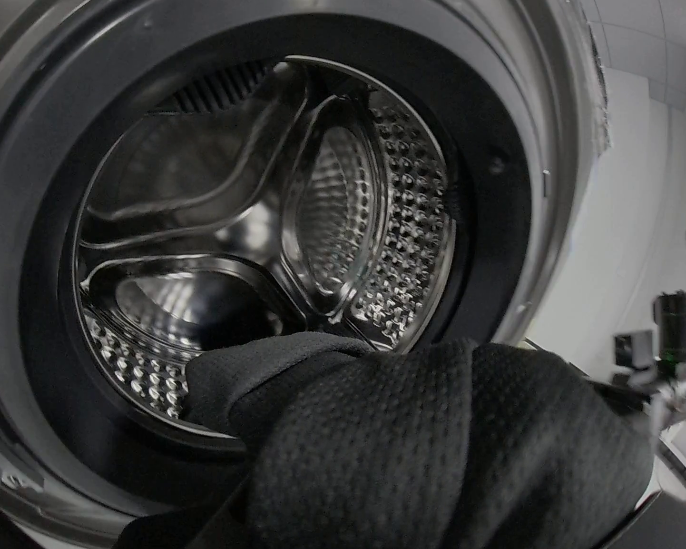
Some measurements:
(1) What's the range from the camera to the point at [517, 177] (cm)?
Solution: 12.6 centimeters
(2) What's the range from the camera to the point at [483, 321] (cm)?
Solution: 20.8 centimeters
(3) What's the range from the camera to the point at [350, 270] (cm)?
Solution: 49.4 centimeters
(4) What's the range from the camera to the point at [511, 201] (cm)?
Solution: 14.5 centimeters
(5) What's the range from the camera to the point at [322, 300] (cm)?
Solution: 47.6 centimeters
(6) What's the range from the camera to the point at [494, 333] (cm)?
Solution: 20.4 centimeters
